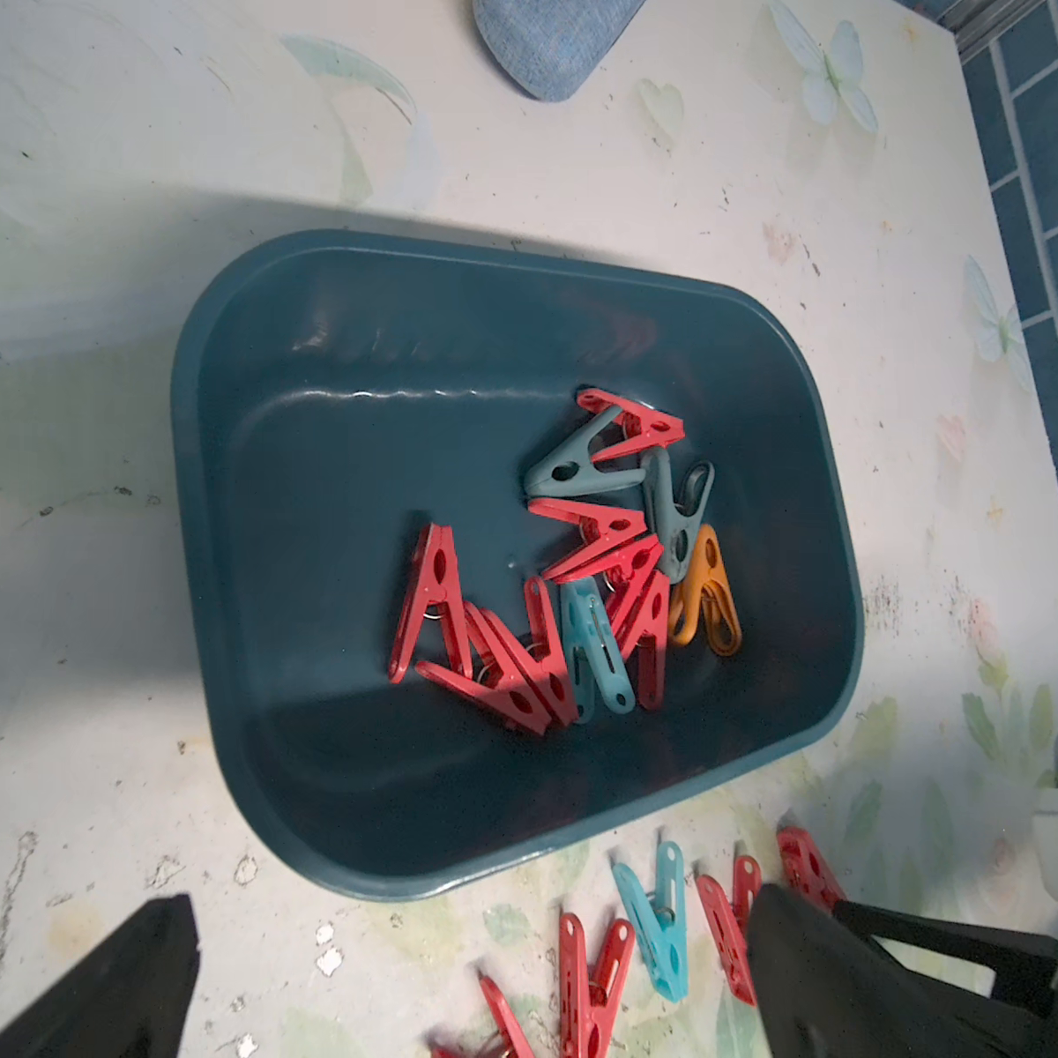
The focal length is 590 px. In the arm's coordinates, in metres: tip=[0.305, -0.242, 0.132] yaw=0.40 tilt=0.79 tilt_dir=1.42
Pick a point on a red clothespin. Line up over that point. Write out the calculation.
Red clothespin: pixel (433, 582)
Where the gripper would land: (309, 786)
Offset right in the image: about 0.039 m
Offset up in the image: about 0.064 m
Image right, in the arm's axes = (cos(yaw), sin(yaw)) = (cos(0.40), sin(0.40)) = (0.921, 0.389)
Image up, in the arm's axes = (-sin(yaw), cos(yaw)) = (-0.389, 0.921)
Move = offset right * image right + offset up * image up = 0.039 * (0.921, 0.389) + 0.064 * (-0.389, 0.921) = (0.011, 0.074) m
New position = tip + move = (0.305, -0.242) + (0.011, 0.074) = (0.316, -0.168) m
Length of the move = sqrt(0.011^2 + 0.074^2) = 0.075 m
Lined up already (within 0.02 m)? 0.075 >= 0.02, so no
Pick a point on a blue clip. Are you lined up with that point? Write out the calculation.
Blue clip: pixel (586, 641)
Where the gripper would land: (309, 786)
Offset right in the image: about 0.103 m
Offset up in the image: about 0.046 m
Image right, in the arm's axes = (cos(yaw), sin(yaw)) = (cos(0.40), sin(0.40)) = (0.921, 0.389)
Image up, in the arm's axes = (-sin(yaw), cos(yaw)) = (-0.389, 0.921)
Move = offset right * image right + offset up * image up = 0.103 * (0.921, 0.389) + 0.046 * (-0.389, 0.921) = (0.077, 0.082) m
New position = tip + move = (0.305, -0.242) + (0.077, 0.082) = (0.382, -0.160) m
Length of the move = sqrt(0.077^2 + 0.082^2) = 0.112 m
Lined up (within 0.02 m)? 0.112 >= 0.02, so no
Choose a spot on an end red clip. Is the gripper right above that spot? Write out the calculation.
End red clip: pixel (727, 912)
Where the gripper would land: (309, 786)
Offset right in the image: about 0.183 m
Offset up in the image: about -0.063 m
Image right, in the arm's axes = (cos(yaw), sin(yaw)) = (cos(0.40), sin(0.40)) = (0.921, 0.389)
Image up, in the arm's axes = (-sin(yaw), cos(yaw)) = (-0.389, 0.921)
Move = offset right * image right + offset up * image up = 0.183 * (0.921, 0.389) + (-0.063) * (-0.389, 0.921) = (0.193, 0.013) m
New position = tip + move = (0.305, -0.242) + (0.193, 0.013) = (0.498, -0.229) m
Length of the move = sqrt(0.193^2 + 0.013^2) = 0.193 m
Lined up (within 0.02 m)? 0.193 >= 0.02, so no
